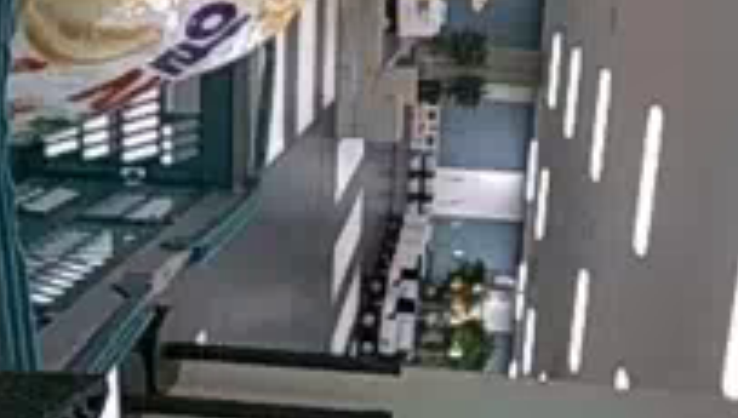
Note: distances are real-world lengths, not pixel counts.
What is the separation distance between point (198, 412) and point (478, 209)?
25.306 feet

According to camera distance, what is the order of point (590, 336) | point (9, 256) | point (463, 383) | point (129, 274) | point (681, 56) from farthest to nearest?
point (590, 336)
point (681, 56)
point (463, 383)
point (129, 274)
point (9, 256)

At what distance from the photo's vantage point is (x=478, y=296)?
10048 millimetres

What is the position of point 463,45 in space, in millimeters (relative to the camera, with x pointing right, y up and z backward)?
(1211, 2097, -9888)

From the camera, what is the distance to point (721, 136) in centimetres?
475.5

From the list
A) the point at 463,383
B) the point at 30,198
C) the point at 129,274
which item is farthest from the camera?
the point at 463,383

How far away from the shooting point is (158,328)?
2.883 m

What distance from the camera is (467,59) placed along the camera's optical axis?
9906mm

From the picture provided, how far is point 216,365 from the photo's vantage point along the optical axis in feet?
10.701

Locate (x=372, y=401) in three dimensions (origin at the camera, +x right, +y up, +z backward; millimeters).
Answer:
(18, -717, -3045)

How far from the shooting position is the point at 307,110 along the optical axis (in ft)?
17.310

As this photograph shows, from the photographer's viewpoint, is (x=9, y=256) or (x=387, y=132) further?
(x=387, y=132)

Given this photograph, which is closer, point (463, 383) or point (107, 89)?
point (107, 89)

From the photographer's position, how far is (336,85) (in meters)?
6.452

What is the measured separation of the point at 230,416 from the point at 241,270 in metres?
1.575

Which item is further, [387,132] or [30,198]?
[387,132]

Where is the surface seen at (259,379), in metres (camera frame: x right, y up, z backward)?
(-0.418, -0.656, -3.162)

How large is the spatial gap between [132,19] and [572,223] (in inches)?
359.55

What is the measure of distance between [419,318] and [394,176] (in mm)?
1810

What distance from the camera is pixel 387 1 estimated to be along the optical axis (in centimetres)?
842.3

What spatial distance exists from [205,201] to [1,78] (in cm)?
26.5

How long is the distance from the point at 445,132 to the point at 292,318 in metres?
5.133

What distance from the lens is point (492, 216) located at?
9.973m
